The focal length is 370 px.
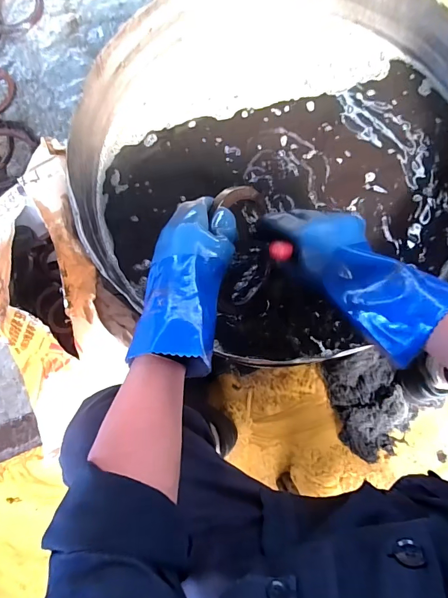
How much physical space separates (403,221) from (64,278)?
0.51 metres

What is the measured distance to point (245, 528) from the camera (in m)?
0.38

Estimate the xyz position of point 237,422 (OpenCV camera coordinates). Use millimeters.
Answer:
(28, 262, 787)

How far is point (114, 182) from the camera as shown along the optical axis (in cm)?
56.1

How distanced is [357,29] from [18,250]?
28.32 inches

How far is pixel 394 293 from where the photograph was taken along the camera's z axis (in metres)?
0.35

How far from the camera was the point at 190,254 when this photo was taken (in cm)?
36.5

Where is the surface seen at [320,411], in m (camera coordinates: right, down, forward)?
(0.202, 0.236, 0.785)

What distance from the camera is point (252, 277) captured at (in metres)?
0.53

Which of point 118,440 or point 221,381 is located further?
point 221,381

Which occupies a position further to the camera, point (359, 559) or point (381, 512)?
point (381, 512)

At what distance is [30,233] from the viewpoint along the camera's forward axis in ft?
2.61

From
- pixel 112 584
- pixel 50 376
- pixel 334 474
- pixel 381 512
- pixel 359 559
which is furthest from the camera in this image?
pixel 334 474

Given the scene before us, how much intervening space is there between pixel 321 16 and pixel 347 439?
0.75 m

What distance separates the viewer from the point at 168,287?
13.65 inches

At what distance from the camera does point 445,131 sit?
56.1 cm

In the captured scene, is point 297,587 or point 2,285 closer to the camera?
point 297,587

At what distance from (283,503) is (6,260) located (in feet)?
1.68

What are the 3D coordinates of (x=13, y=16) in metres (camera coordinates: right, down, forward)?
(-0.508, -0.679, 0.900)

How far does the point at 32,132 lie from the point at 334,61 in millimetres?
671

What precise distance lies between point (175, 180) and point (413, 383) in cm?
58.0

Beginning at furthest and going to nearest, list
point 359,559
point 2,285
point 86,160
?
point 2,285
point 86,160
point 359,559

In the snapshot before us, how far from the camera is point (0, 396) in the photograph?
2.504 feet
